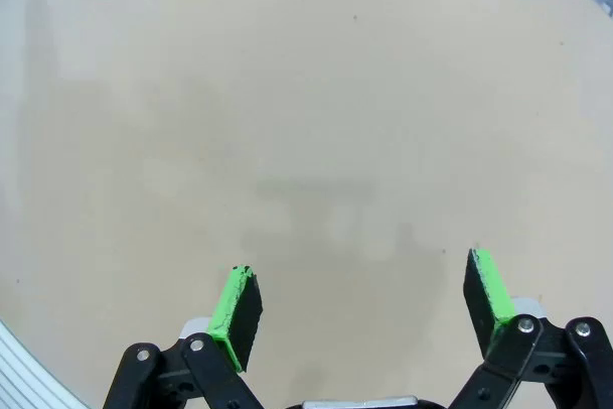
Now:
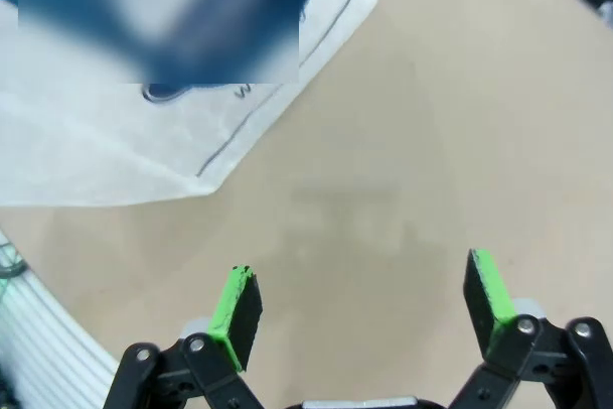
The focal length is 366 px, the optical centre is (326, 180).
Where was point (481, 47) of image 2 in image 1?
[448, 2]
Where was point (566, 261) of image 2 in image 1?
[547, 244]
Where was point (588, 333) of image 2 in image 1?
on the gripper
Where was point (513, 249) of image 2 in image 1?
[486, 228]
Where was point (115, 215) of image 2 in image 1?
[33, 187]
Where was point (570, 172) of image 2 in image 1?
[550, 143]
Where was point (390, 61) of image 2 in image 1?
[341, 12]
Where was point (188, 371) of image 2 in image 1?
on the gripper
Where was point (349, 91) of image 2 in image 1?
[293, 43]
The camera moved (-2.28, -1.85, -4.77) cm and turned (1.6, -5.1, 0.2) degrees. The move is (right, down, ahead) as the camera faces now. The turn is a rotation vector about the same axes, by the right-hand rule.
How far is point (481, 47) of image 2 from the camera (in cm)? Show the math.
Same point in image 1: (448, 2)
Lens distortion: too large to triangulate
Estimated depth ~ 32.9 cm
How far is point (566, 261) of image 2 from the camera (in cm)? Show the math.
Same point in image 1: (547, 244)
Lens distortion: too large to triangulate
Estimated depth ~ 30.0 cm
